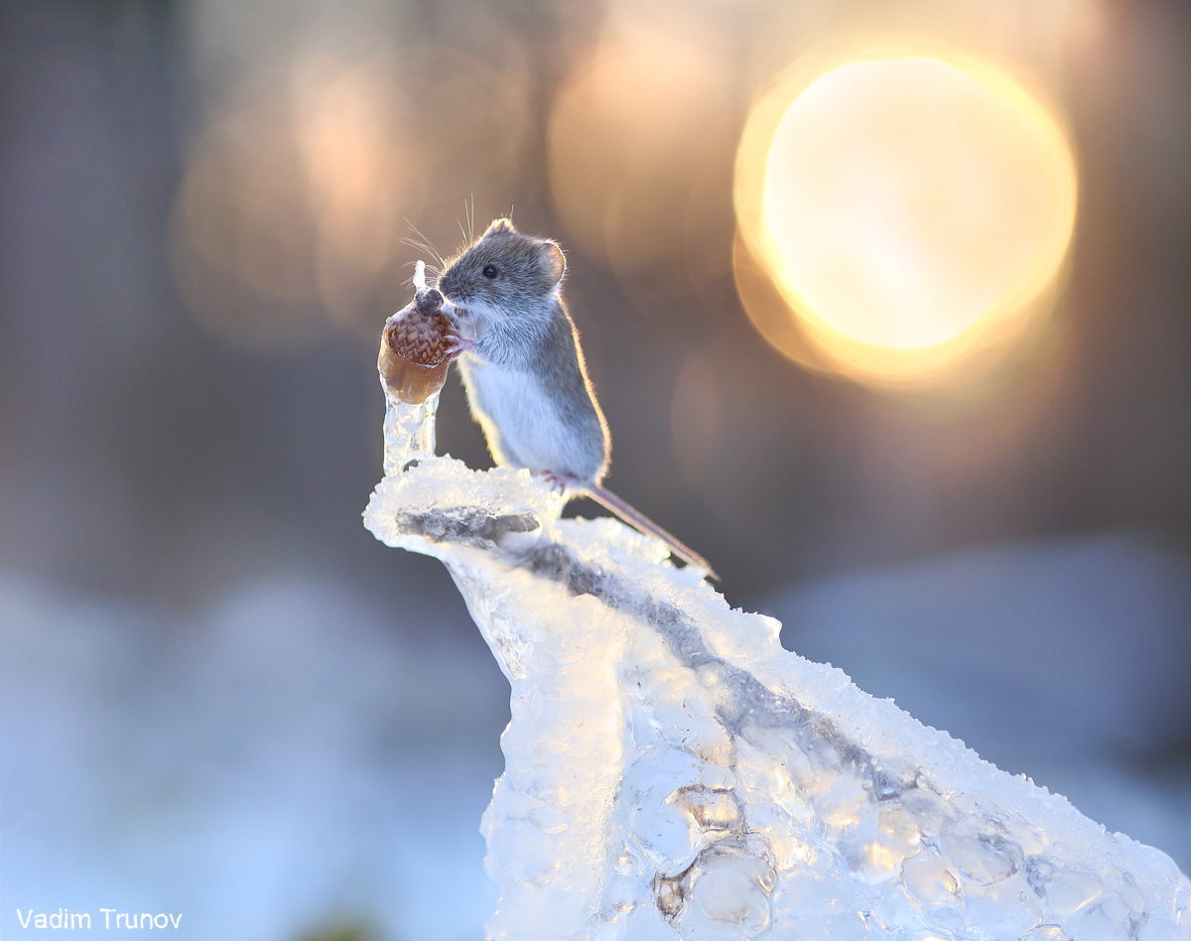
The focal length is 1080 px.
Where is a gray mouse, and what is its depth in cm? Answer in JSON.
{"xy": [534, 369], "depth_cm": 33.4}
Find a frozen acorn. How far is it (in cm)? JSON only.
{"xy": [417, 345], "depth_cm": 26.1}
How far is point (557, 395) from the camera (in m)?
0.33
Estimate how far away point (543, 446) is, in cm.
32.8
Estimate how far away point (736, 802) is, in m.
0.23
